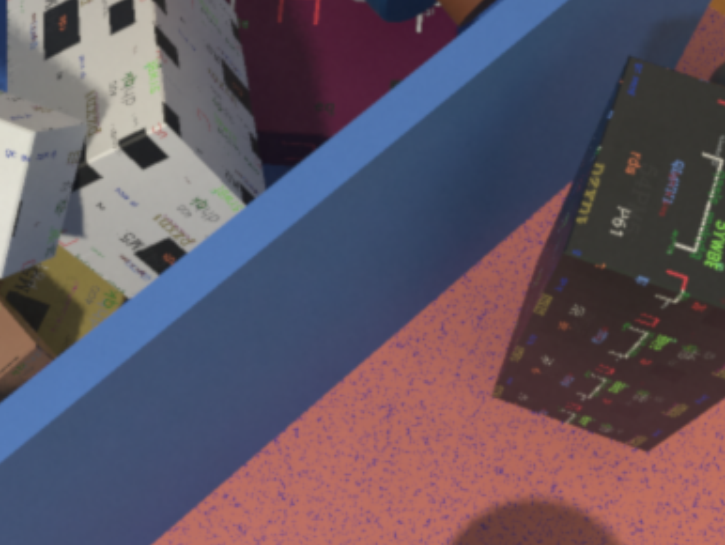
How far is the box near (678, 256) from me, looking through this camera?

about 32.8 cm

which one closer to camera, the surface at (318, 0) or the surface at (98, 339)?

the surface at (98, 339)

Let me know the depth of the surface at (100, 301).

about 44.5 cm

